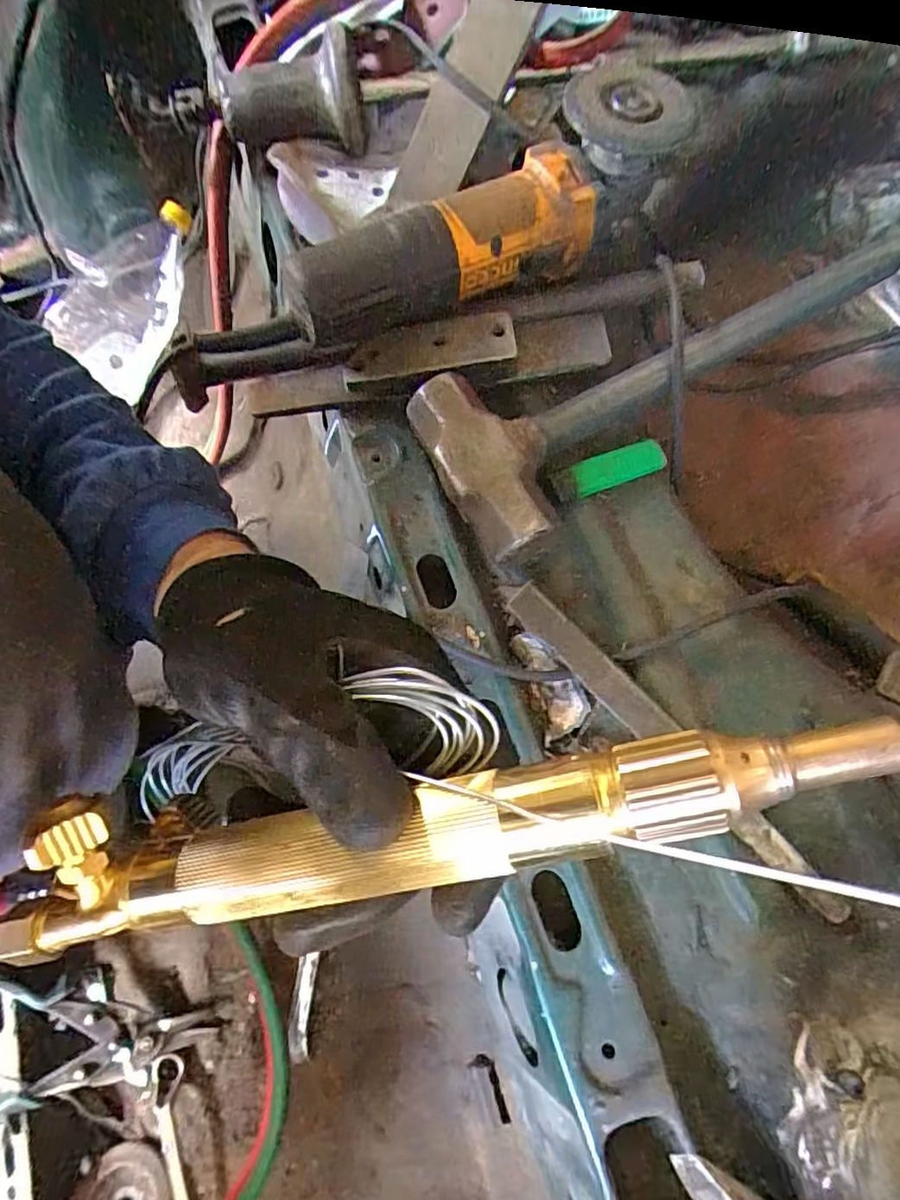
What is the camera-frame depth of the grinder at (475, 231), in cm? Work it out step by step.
Edge pixels: (286, 294), (664, 189)
Actual size across the view ~ 25.6 cm
Size in pixels = sqrt((664 - 286)**2 + (294 - 189)**2) = 392 px
Focal length ~ 600 px
Distance from the camera = focal length * actual size / size in pixels = 600 * 25.6 / 392 = 39.2 cm
